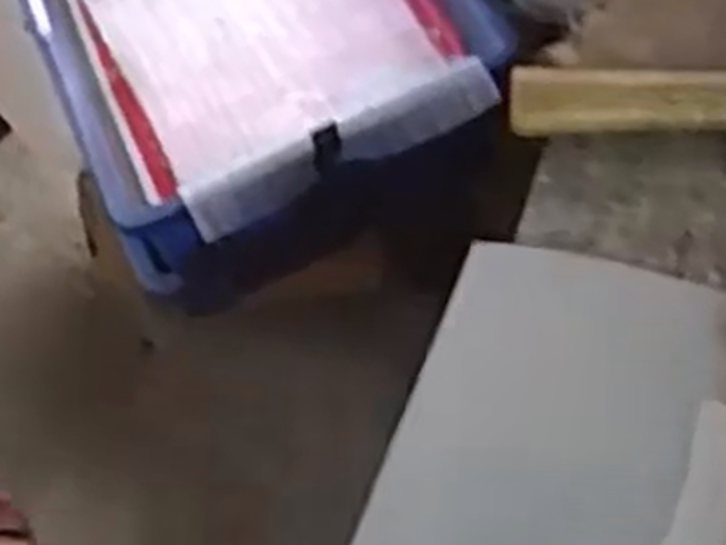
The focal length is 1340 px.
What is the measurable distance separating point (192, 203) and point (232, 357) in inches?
12.54

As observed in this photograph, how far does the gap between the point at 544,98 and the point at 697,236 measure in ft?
0.222

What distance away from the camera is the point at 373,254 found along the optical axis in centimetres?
109.7

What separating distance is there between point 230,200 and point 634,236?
1.506ft

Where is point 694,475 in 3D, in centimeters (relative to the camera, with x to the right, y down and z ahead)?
(8.9, 5.4, 35.7)

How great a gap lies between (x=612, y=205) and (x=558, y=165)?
23mm

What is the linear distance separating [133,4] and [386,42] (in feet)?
0.714

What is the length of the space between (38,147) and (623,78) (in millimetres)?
935

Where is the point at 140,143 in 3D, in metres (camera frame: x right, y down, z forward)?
(-0.163, -0.095, 0.992)

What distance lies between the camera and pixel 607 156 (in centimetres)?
43.9

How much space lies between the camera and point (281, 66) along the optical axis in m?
0.991

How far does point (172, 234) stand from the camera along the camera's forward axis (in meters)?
0.846

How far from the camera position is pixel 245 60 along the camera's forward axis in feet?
3.287

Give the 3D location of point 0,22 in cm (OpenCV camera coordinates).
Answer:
(-37.3, -25.9, 139.9)

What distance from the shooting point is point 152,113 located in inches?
39.58

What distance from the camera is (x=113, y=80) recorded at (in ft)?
3.357

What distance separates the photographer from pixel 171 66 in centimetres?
102.6

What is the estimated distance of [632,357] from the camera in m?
0.384
